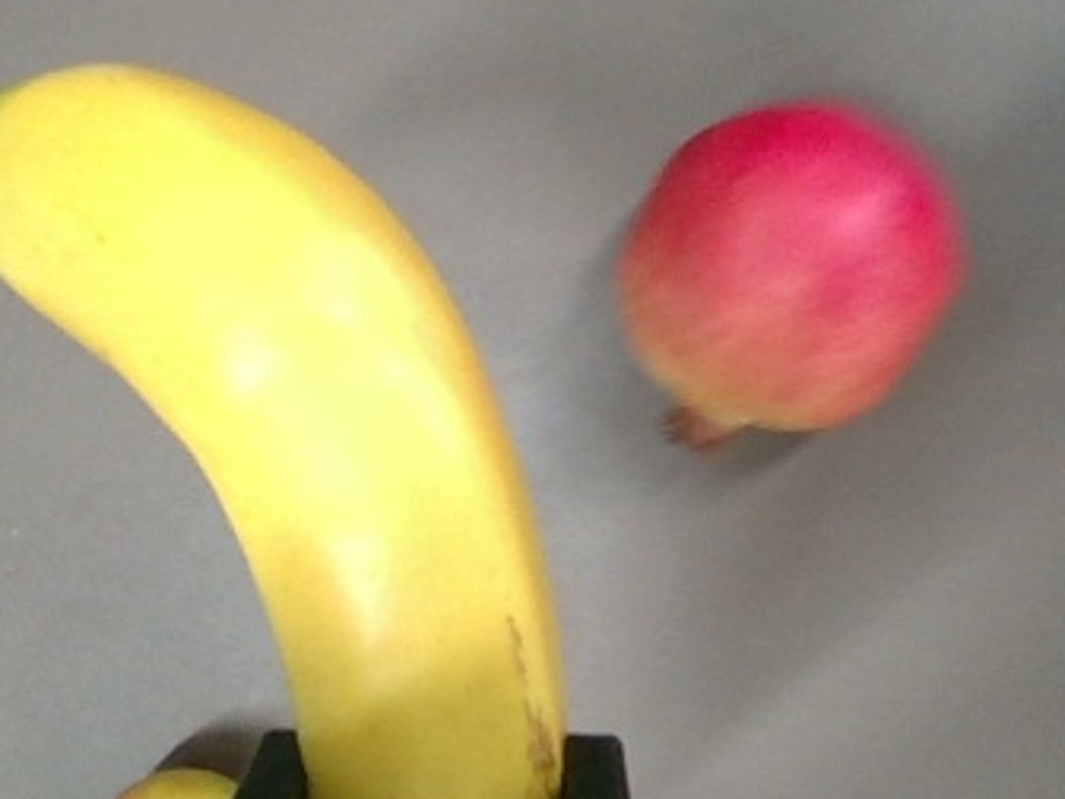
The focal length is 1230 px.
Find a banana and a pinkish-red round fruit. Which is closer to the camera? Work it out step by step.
Banana: at (191, 236), depth ≈ 13.4 cm
Pinkish-red round fruit: at (790, 271), depth ≈ 25.8 cm
Compare the depths: 13.4 < 25.8
Answer: banana
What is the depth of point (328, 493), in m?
0.134
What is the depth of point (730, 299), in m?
0.263
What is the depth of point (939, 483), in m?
0.327
